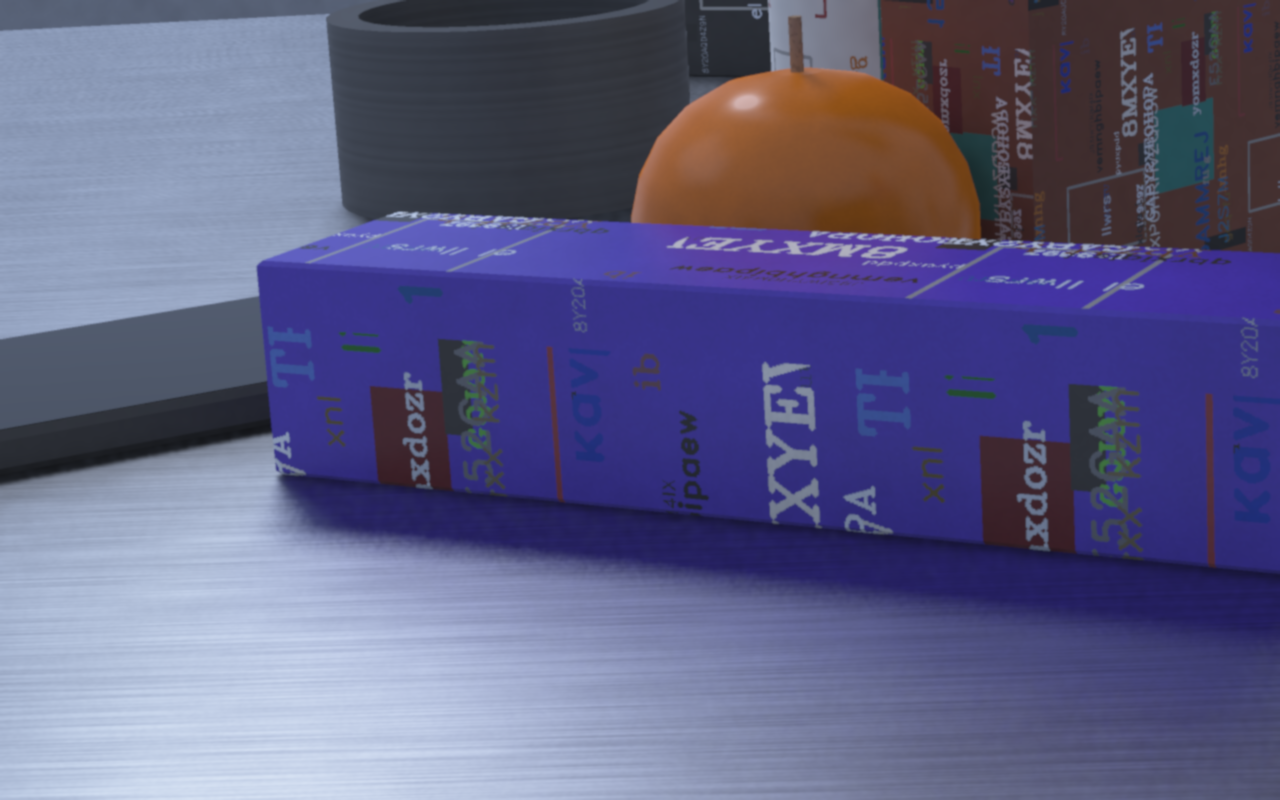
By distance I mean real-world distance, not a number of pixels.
- So how far is the point at (x=741, y=341) from the point at (x=613, y=319)? A rough figure will do.
- About 2cm.
- Distance of the point at (x=0, y=399) relative to the point at (x=591, y=211)? A rough figure will do.
- About 22cm.
- What distance is the point at (x=460, y=181) from the camera at? A rough figure will do.
- About 74cm.
- What is the depth separation between the point at (x=741, y=341) and the point at (x=0, y=399), the farther of the two? A rough figure will do.
- About 8cm.
- How far are the point at (x=460, y=181) and the point at (x=645, y=212) from each other? A rough figure will do.
- About 20cm.
- The point at (x=591, y=211) — depth? A rough figure will do.
- About 74cm.
- The point at (x=613, y=319): less than 30cm from camera? (yes/no)
- No.
